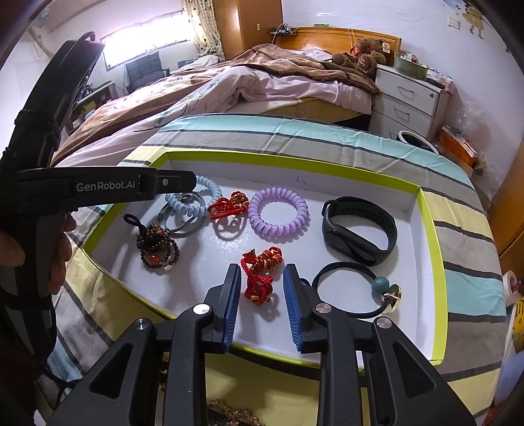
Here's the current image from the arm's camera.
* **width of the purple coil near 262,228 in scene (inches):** 2.0
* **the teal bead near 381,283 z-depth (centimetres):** 11.3
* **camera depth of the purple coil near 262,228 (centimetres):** 15.9
